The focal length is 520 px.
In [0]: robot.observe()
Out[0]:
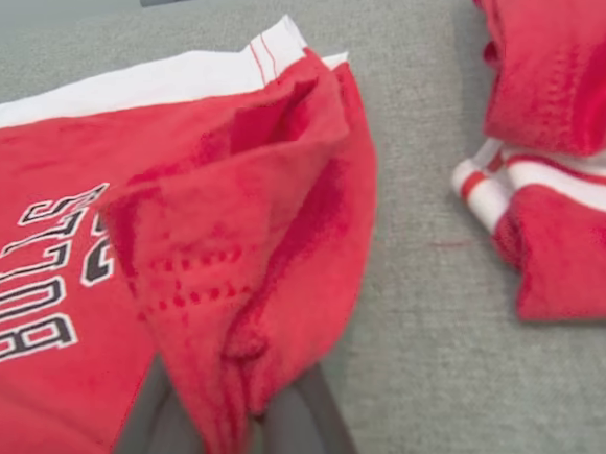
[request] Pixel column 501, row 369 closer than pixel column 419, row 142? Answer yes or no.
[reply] yes
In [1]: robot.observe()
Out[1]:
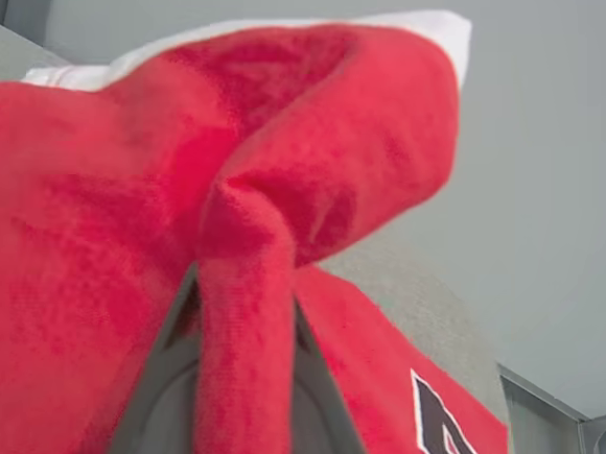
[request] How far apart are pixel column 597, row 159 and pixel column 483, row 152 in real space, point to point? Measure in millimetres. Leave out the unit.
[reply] 113
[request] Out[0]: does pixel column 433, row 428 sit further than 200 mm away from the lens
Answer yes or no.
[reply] no
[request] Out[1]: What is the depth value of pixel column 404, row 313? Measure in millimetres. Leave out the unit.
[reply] 307
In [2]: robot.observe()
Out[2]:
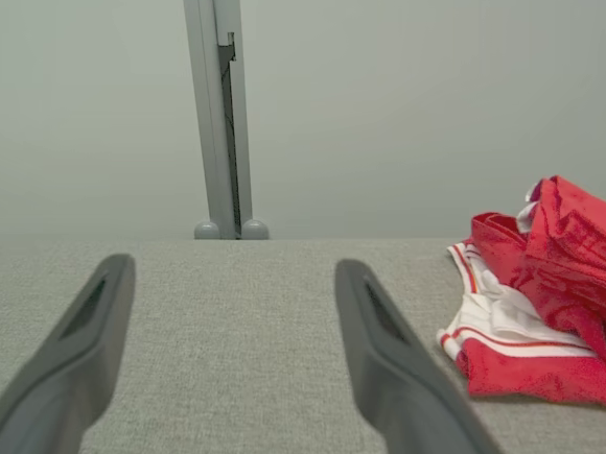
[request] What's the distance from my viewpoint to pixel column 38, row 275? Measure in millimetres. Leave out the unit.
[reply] 391
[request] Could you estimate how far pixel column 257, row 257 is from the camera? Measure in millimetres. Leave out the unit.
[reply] 423
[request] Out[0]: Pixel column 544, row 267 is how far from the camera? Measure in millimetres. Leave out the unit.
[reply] 119
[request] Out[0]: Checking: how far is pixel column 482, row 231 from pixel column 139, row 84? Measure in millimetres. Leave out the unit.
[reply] 129
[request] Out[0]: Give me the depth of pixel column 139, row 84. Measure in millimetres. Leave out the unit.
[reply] 187
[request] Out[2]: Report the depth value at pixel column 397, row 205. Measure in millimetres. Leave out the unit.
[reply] 740
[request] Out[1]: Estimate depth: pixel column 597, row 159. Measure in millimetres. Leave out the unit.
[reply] 565
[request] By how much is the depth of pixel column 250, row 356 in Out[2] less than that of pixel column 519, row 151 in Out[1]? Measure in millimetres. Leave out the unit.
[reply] 271
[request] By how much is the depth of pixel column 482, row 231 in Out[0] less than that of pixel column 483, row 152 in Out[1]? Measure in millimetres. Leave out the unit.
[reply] 432
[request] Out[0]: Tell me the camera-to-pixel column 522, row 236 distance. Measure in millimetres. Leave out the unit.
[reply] 123
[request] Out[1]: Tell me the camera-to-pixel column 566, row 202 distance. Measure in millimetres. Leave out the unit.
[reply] 611
